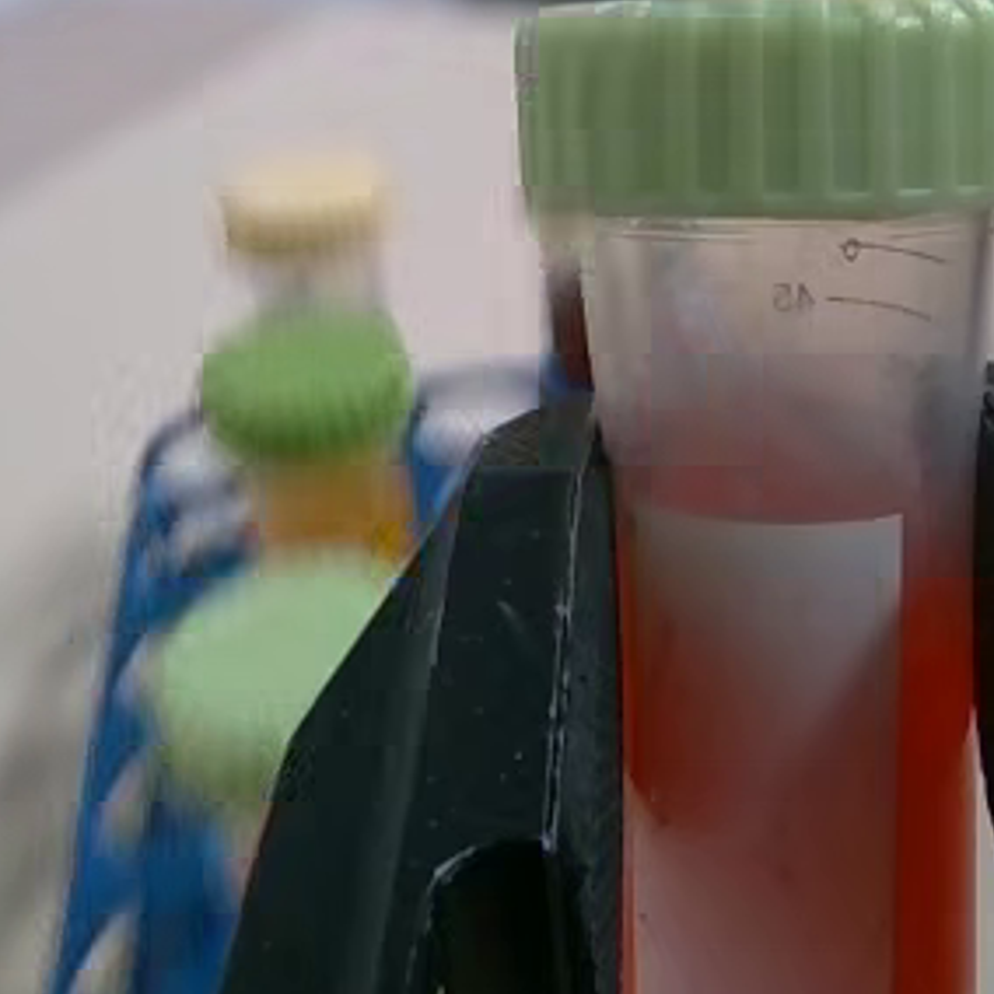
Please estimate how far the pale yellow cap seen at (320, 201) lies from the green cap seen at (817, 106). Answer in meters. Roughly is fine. 0.21 m
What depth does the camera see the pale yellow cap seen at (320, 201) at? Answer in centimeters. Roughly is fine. 27 cm
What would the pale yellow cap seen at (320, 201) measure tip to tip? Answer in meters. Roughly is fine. 0.03 m
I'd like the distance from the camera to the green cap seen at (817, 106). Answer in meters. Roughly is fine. 0.07 m
